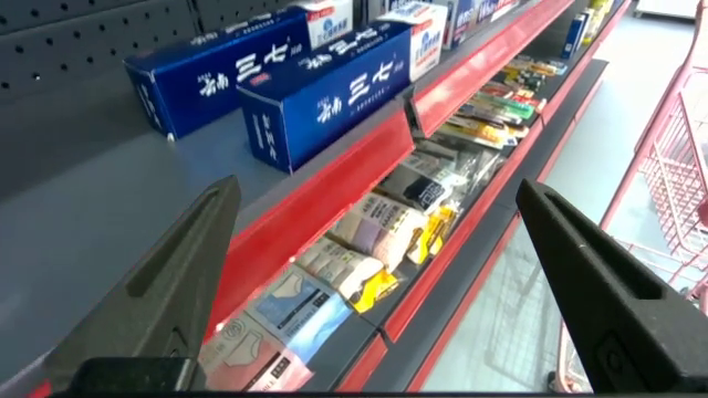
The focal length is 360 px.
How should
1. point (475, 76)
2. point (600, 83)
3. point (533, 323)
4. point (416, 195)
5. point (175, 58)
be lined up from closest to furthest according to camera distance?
1. point (175, 58)
2. point (475, 76)
3. point (416, 195)
4. point (533, 323)
5. point (600, 83)

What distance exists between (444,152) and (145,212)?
749mm

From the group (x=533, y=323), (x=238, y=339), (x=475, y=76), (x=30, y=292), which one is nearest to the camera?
(x=30, y=292)

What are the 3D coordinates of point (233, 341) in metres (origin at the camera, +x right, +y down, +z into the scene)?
(-0.187, 0.207, 0.569)

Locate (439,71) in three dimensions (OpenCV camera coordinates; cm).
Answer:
(8.6, -13.8, 36.7)

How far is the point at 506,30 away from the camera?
0.469m

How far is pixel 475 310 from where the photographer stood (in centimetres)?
118.9

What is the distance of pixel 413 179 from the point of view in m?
0.739

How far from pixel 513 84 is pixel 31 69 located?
1230 millimetres

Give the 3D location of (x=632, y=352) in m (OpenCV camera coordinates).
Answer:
(0.060, 0.031, 0.080)

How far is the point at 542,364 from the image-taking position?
1.084m

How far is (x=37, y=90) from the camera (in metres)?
0.371

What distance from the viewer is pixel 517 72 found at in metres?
1.275

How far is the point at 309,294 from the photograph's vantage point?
622 mm

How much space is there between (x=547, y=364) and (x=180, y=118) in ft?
3.902

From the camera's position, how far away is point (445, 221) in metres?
0.728

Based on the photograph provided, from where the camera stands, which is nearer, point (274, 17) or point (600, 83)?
point (274, 17)

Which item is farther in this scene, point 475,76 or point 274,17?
point 475,76

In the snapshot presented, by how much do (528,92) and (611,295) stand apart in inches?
49.54

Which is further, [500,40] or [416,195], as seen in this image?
[416,195]

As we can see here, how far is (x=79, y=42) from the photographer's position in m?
0.385

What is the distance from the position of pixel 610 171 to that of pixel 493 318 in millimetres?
1043

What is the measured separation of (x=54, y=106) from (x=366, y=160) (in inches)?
12.31
